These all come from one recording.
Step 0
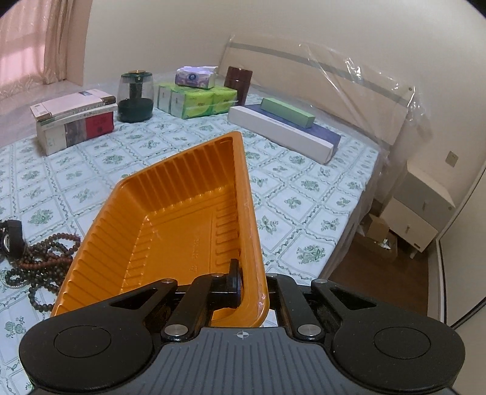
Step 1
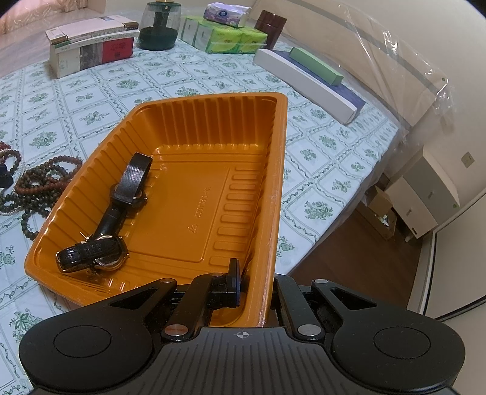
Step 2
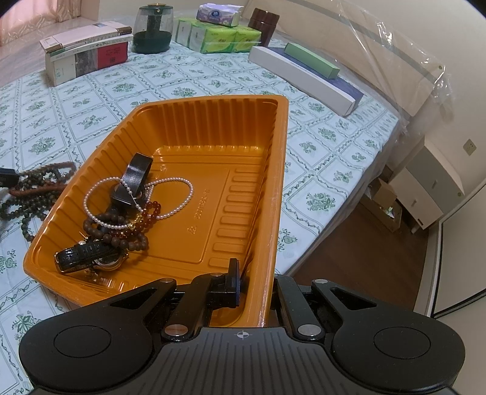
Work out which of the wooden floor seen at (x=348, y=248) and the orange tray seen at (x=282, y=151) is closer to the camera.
The orange tray

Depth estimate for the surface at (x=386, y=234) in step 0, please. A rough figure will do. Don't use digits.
One hundred thirteen centimetres

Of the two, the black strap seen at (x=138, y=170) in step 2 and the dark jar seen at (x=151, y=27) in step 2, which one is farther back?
The dark jar

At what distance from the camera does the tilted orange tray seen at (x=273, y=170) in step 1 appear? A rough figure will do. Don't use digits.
Fifteen centimetres

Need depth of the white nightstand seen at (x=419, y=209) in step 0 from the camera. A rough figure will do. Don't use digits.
One hundred four centimetres

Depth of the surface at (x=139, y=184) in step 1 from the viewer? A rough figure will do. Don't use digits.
Twenty-two centimetres

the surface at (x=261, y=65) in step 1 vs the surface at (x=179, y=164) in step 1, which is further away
The surface at (x=261, y=65) in step 1

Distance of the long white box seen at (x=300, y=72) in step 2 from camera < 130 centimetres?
Yep

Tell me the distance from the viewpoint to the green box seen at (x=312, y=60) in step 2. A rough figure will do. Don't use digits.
Sixty centimetres

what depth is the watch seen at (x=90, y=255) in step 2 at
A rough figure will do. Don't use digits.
Sixteen centimetres

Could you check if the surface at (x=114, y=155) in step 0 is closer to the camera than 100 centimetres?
Yep

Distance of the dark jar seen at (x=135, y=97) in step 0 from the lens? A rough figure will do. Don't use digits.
Fifty-eight centimetres

